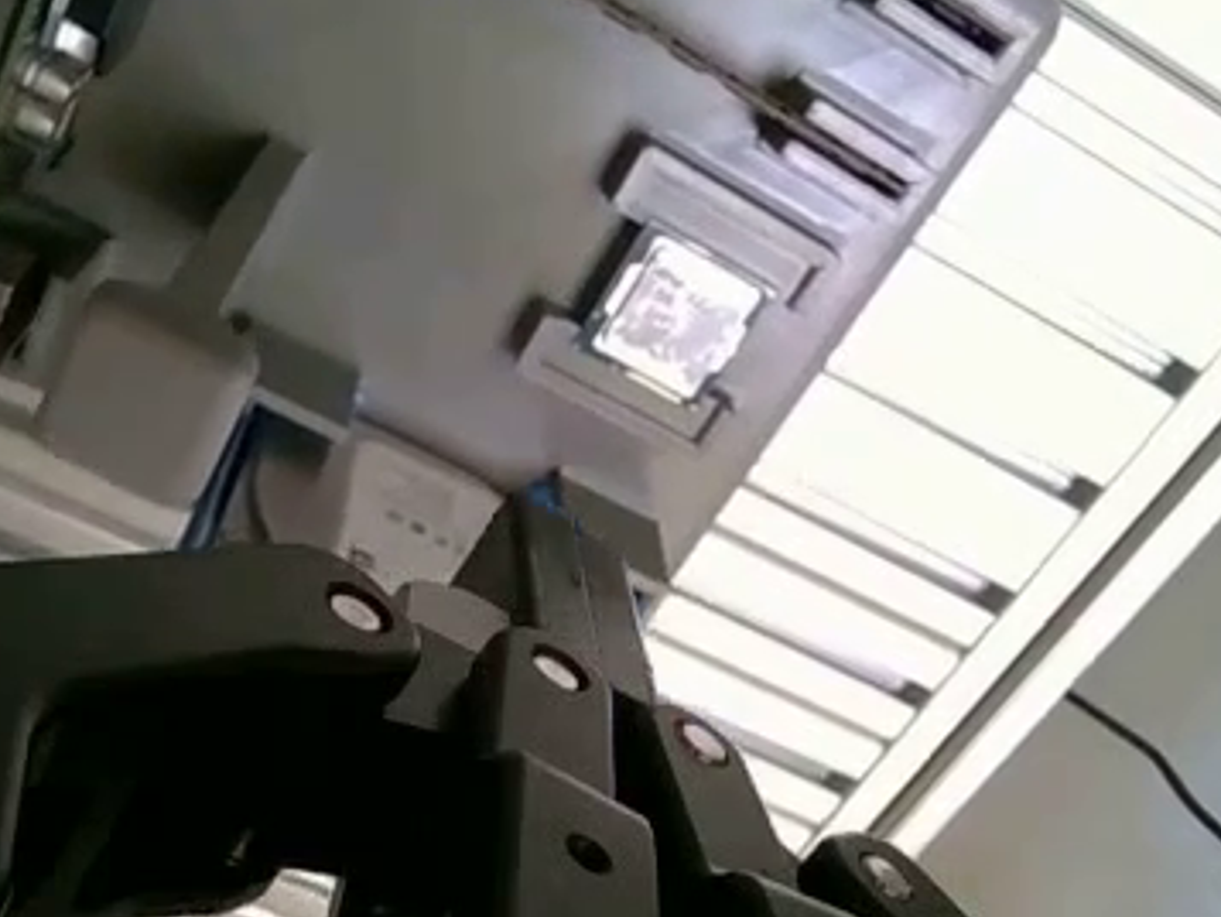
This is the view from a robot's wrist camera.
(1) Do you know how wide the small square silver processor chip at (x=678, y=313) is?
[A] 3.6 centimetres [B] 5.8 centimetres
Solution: A
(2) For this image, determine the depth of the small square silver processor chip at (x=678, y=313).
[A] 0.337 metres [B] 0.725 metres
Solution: A
